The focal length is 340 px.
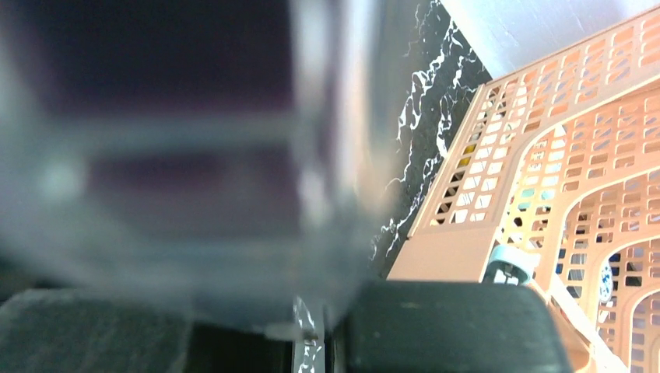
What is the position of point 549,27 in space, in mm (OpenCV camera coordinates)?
(270, -201, 412)

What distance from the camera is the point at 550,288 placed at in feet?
0.895

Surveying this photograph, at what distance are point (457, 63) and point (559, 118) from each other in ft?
0.554

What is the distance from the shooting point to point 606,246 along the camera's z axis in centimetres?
34.6

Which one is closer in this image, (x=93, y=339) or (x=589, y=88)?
(x=93, y=339)

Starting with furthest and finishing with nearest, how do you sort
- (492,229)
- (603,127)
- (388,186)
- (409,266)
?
1. (603,127)
2. (388,186)
3. (409,266)
4. (492,229)

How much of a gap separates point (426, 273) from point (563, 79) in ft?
0.775

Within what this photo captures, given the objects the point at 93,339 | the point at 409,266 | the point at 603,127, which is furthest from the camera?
the point at 603,127

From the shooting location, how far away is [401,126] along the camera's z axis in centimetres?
34.0

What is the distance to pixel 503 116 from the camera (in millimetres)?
356

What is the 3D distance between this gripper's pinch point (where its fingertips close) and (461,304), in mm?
118

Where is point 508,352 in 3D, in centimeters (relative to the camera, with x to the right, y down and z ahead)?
(1.6, 1.5, 3.0)

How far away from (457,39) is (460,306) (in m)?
0.472

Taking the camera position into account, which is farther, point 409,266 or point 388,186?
point 388,186

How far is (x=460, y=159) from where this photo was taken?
1.148 ft

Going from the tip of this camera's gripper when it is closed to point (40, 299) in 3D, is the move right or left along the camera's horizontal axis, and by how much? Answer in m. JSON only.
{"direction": "left", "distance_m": 0.021}

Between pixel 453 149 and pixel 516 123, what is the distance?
68mm

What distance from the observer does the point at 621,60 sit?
0.286m

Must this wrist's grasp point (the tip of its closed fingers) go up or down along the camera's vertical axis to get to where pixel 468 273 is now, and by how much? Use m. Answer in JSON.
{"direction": "down", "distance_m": 0.040}

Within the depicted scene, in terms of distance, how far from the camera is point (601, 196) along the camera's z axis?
39.5cm

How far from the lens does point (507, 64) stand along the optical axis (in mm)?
465

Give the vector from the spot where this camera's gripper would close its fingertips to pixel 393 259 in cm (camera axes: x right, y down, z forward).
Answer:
(6.4, 4.5, 15.2)

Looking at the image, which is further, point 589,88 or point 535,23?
point 535,23

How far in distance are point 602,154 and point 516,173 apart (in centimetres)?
13.5

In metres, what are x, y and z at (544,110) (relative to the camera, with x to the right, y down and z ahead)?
(0.199, -0.074, 0.311)

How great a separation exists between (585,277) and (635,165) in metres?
0.118

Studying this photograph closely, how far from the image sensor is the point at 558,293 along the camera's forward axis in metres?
0.283
